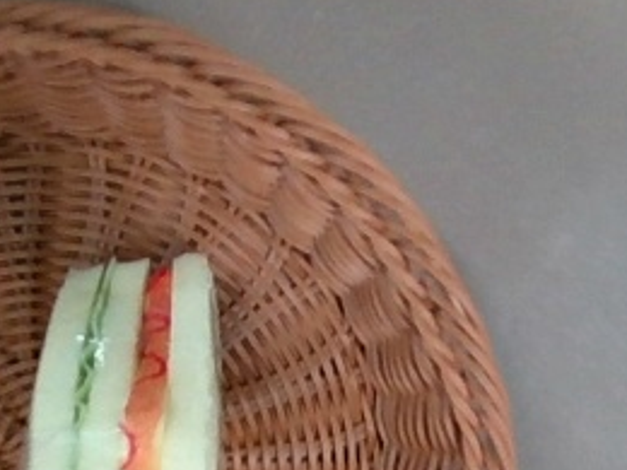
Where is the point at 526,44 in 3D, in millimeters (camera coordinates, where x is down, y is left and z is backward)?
(-61, -69, -310)

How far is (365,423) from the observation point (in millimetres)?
310

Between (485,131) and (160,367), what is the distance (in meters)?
0.134

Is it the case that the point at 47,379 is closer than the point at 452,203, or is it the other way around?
the point at 47,379

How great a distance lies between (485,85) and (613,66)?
0.138 feet

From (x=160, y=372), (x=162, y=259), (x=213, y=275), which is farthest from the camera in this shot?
(x=162, y=259)

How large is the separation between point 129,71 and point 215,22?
0.057 m

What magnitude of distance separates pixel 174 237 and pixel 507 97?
11.8 cm

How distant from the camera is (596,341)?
0.319 meters

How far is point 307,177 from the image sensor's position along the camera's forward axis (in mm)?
266

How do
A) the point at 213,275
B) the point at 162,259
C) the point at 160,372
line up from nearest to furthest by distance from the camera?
the point at 160,372, the point at 213,275, the point at 162,259

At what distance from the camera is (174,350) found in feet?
0.856

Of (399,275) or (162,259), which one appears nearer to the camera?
(399,275)

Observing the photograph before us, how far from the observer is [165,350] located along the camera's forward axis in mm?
260

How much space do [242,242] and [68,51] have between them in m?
0.081

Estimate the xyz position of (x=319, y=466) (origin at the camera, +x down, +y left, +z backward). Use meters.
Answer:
(0.078, -0.002, -0.310)

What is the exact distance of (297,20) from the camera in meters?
0.310

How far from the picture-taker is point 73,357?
0.260 m

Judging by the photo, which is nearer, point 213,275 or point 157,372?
point 157,372

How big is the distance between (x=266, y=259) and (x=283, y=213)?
0.019 metres

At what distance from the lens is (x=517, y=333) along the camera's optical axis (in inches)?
12.56

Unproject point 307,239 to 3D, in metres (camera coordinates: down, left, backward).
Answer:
(0.002, 0.002, -0.295)

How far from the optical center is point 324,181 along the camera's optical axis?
10.25 inches
